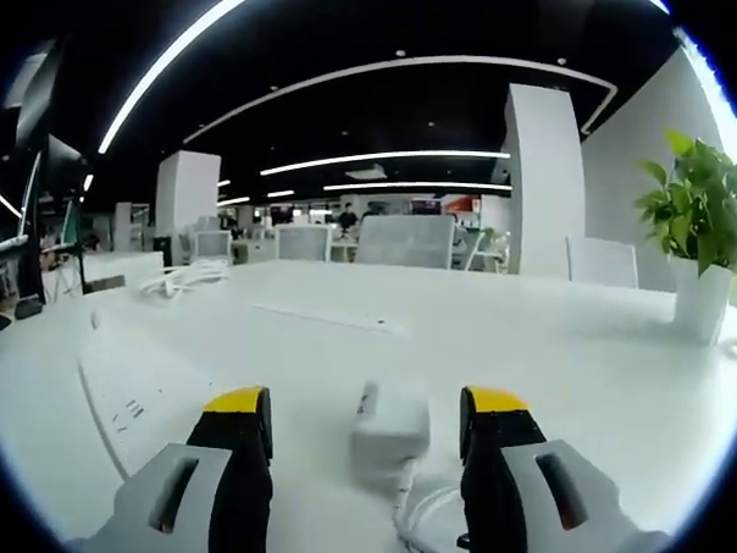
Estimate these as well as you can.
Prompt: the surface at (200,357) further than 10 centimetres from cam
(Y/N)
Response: Y

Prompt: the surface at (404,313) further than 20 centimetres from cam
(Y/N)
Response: Y

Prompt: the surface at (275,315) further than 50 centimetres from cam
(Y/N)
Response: N

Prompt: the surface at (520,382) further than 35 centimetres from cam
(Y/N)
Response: N

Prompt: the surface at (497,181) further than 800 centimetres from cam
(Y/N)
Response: N

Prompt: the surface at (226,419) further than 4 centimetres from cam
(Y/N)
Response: Y

